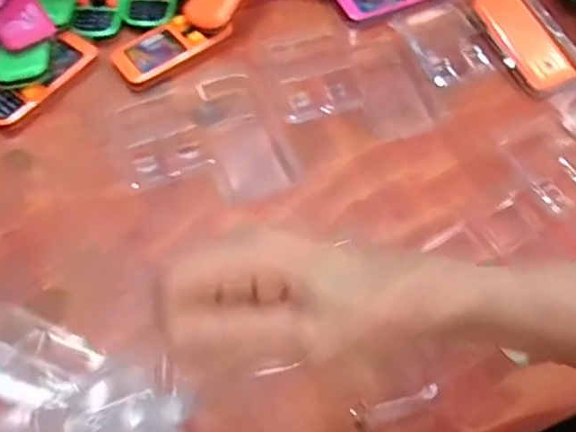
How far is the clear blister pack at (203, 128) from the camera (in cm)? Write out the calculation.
Endpoints: (110, 157), (296, 157)
True span ≈ 14.6 cm
Span in the image = 296 − 110 = 186 px
Focal length ≈ 620 px
Distance from the camera = focal length × true span / span in the image = 620 × 14.6 / 186 = 48.7 cm
